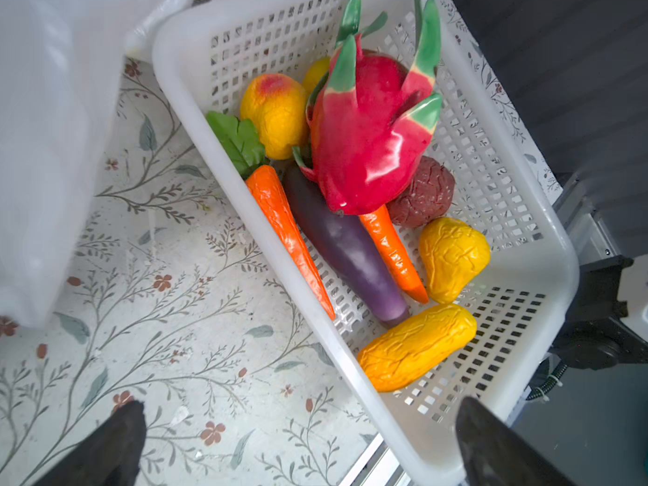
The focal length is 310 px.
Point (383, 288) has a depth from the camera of 30 cm.
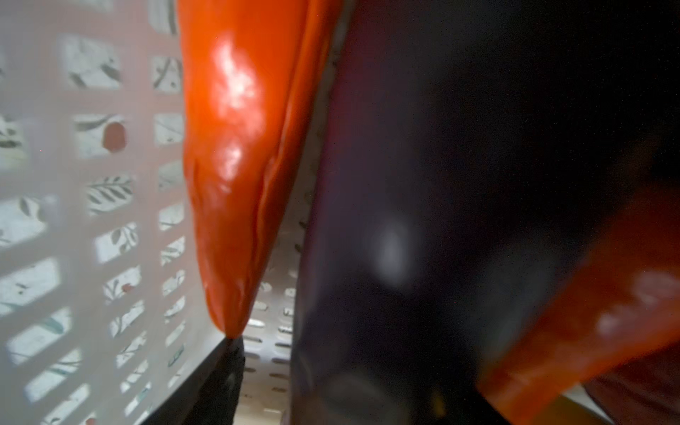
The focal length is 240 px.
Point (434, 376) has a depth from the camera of 7 cm.
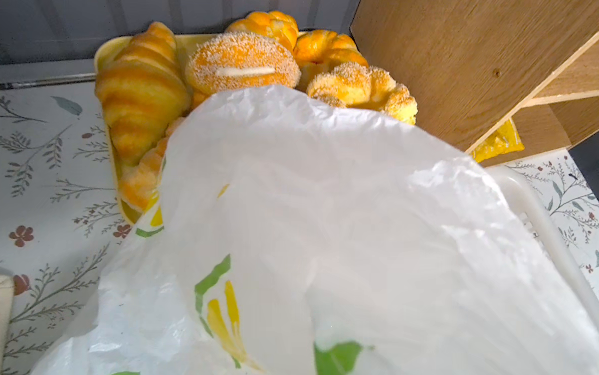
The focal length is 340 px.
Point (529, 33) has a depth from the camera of 26 cm.
